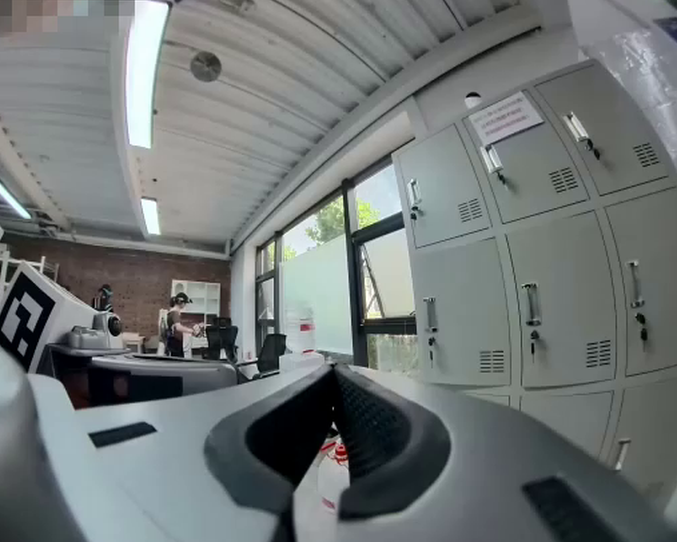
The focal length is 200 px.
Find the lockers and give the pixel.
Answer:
(538, 268)

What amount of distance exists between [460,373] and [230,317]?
14.155 ft

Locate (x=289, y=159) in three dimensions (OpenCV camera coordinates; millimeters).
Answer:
(-569, -1281, 2093)

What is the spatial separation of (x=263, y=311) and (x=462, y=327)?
346.6 centimetres

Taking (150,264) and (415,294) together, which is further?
(150,264)

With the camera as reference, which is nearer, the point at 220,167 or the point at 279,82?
the point at 279,82

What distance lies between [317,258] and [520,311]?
2.16 m

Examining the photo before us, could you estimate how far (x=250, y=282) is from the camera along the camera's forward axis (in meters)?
3.64

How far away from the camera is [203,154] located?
177.5 centimetres

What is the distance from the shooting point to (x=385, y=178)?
1.82 m

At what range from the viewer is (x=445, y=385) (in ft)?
1.77

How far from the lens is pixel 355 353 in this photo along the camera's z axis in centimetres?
170.7

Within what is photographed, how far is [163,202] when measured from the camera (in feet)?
7.91

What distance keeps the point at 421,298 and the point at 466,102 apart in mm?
778

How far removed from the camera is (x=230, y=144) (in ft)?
5.71

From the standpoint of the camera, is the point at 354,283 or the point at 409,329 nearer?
the point at 409,329

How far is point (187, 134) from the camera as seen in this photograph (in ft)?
4.81

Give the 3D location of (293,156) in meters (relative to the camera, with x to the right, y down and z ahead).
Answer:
(-0.517, -1.296, 2.064)
